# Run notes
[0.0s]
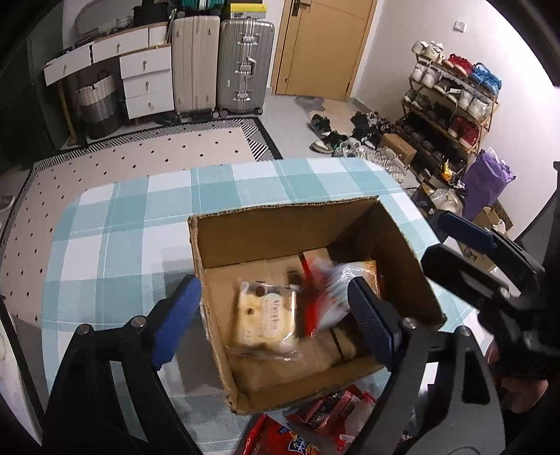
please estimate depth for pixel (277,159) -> 1158 millimeters.
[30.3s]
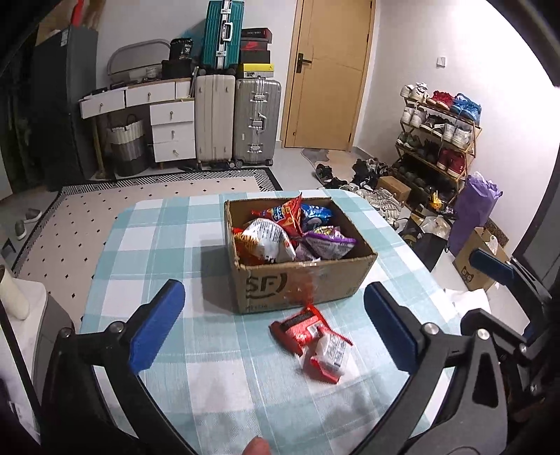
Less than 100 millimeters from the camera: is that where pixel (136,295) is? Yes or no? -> no
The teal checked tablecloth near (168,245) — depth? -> Its depth is about 388 millimeters.
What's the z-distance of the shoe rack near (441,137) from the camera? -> The depth is 1085 millimeters.
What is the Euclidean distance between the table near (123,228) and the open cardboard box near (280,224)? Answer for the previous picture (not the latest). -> Just about 230 millimeters.
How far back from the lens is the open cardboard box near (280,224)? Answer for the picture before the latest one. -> Looks like 214 millimeters.
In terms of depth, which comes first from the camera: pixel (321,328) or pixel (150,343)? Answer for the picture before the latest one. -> Looks like pixel (150,343).
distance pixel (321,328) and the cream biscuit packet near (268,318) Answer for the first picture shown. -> They're about 60 millimeters apart.
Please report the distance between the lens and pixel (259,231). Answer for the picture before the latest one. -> I'd say 214 millimeters.
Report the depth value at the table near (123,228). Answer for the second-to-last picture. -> I'd estimate 257 millimeters.
